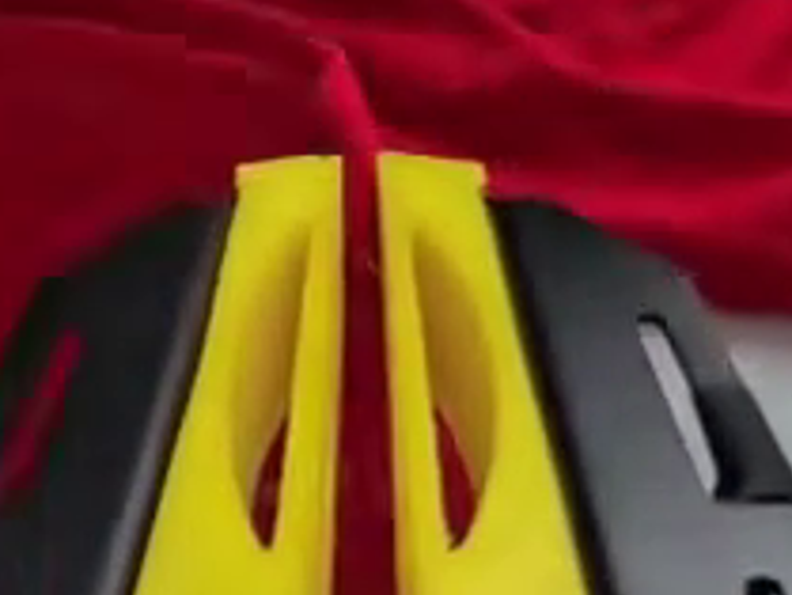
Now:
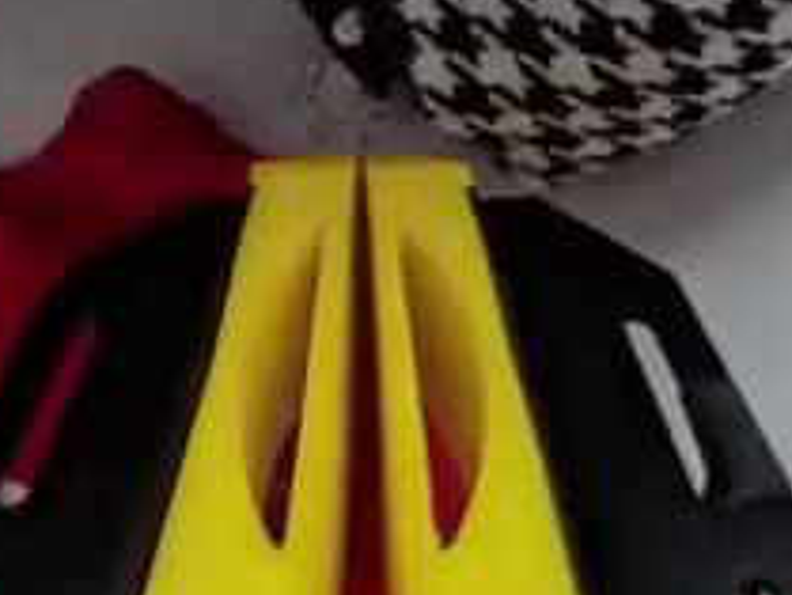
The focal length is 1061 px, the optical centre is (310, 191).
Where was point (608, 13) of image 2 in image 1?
out of view
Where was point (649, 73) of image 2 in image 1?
out of view
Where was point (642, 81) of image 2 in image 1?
out of view
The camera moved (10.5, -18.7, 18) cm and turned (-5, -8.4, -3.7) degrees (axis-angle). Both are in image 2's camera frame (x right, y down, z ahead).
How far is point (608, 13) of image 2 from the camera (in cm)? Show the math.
In image 1: out of view, so can't triangulate
Depth by eye ≈ 16.3 cm
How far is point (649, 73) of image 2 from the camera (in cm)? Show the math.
In image 1: out of view, so can't triangulate
Depth by eye ≈ 16.4 cm
